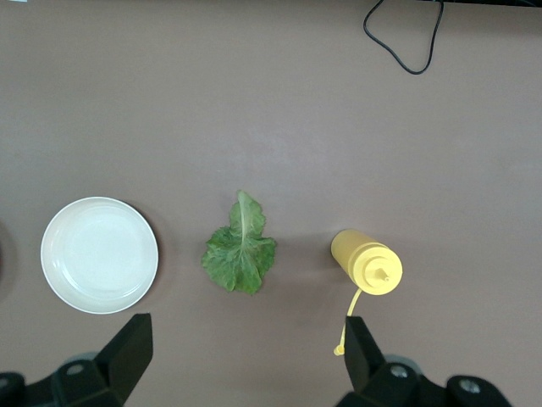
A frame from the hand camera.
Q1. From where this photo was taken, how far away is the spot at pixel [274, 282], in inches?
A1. Approximately 22.5 in

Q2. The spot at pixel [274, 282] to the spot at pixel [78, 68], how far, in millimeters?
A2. Approximately 502 mm

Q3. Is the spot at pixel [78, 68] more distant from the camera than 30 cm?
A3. Yes

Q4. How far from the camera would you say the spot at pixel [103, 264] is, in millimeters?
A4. Approximately 567 mm

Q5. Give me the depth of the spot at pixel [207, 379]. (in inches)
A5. Approximately 22.8 in

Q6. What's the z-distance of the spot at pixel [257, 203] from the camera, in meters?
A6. Approximately 0.565 m

